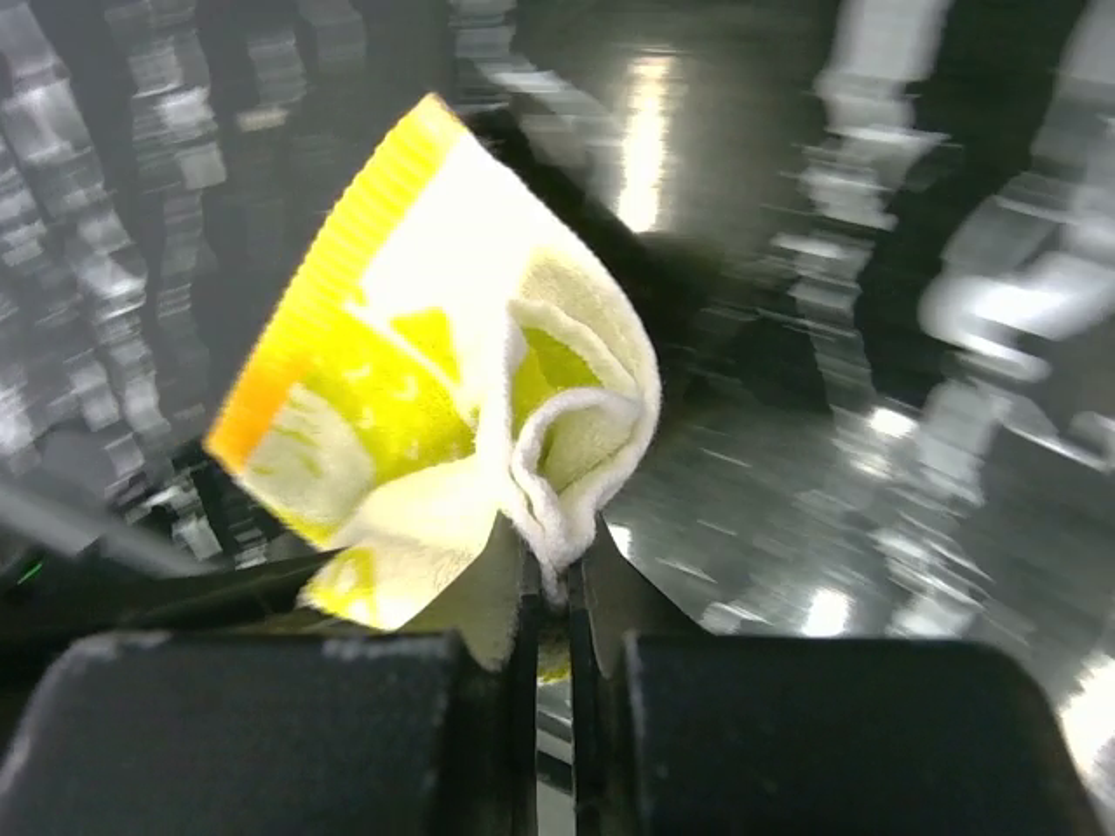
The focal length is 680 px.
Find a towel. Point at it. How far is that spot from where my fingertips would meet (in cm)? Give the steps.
Where the fingertips would meet: at (556, 514), depth ≈ 14.9 cm
Towel: at (450, 370), depth ≈ 18.5 cm
Ahead = object depth − fingertip depth = 18.5 − 14.9 = 3.6 cm
Right of the fingertips ≈ -2.9 cm
Down from the fingertips ≈ -3.4 cm
Distance = √(ahead² + right² + down²) = √(3.6² + (-2.9)² + (-3.4)²) = 5.7 cm
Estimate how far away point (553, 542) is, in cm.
11.2
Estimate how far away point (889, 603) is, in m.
0.170
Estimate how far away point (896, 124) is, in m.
0.124
